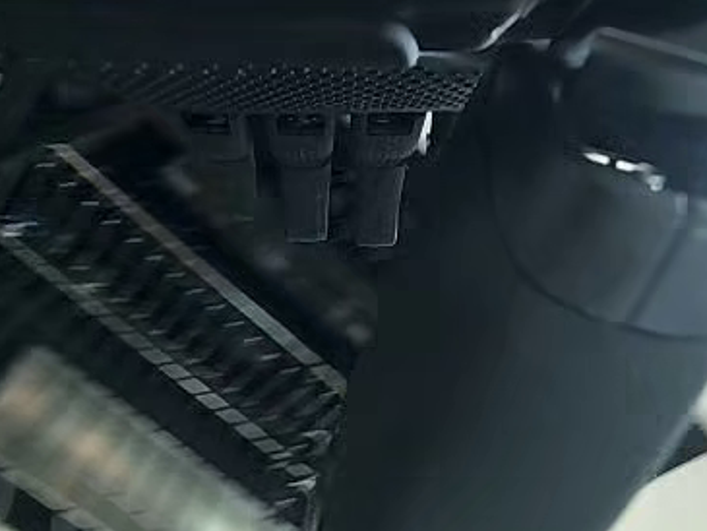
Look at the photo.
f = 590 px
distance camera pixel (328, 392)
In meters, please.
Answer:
about 0.519 m
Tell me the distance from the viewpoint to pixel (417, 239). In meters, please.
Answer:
about 0.066 m
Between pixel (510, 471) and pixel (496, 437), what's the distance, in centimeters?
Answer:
about 0.5 cm
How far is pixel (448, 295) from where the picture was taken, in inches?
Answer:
about 2.5 in
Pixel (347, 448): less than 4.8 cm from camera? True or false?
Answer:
false
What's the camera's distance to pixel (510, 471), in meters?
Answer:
about 0.068 m
